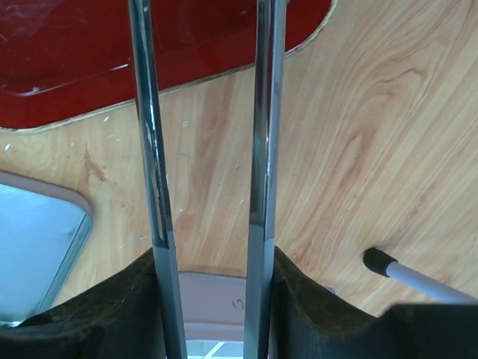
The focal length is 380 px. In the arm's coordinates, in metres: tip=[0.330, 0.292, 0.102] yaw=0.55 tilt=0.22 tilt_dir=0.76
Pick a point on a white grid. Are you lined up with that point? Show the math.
White grid: at (214, 356)
Going straight down, the gripper lands at: (218, 249)
Gap right in the picture ≈ -0.006 m
Gap up in the picture ≈ -0.199 m
Picture right, in the arm's axes = (cos(yaw), sin(yaw)) = (cos(0.55), sin(0.55)) = (0.853, 0.523)
Picture up, in the arm's axes = (-sin(yaw), cos(yaw)) = (-0.523, 0.853)
Move = gap right * picture right + gap up * picture up = -0.006 * (0.853, 0.523) + (-0.199) * (-0.523, 0.853) = (0.099, -0.173) m
Target = tip + move = (0.330, 0.292) + (0.099, -0.173) = (0.429, 0.119) m
Length of the move = sqrt(0.099^2 + (-0.173)^2) = 0.199 m
Lined up (within 0.02 m)? 0.199 >= 0.02, so no
